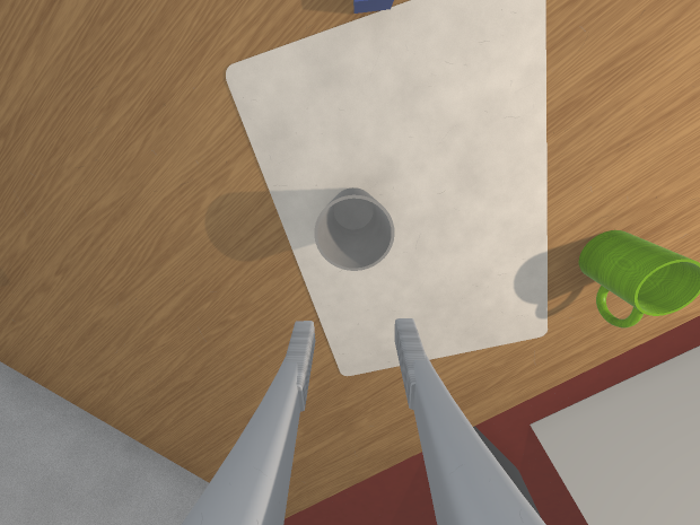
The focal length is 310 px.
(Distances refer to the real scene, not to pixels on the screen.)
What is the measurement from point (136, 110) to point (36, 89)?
3.92 inches

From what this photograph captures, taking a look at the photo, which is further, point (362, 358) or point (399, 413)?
point (399, 413)

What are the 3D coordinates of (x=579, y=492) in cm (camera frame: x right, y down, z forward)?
(89.6, 90.0, 119.9)

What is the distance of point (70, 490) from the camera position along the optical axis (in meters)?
0.447

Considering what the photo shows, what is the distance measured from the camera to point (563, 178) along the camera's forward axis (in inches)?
13.90

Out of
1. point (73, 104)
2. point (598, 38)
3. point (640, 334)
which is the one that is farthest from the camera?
point (640, 334)

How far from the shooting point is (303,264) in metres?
0.397

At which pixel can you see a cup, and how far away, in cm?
(353, 230), 37.0 cm

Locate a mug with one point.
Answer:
(631, 267)

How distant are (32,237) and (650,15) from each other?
0.716 meters

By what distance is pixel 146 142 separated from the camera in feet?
1.105

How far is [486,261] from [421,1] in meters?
0.284

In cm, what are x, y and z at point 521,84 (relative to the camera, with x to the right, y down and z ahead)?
(17.2, -17.8, 31.1)

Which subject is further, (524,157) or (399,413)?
(399,413)

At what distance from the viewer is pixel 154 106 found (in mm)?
322

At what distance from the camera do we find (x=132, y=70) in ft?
1.011

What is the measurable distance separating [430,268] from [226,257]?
265 mm

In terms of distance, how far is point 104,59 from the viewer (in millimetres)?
304

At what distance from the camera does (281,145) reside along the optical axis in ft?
1.100
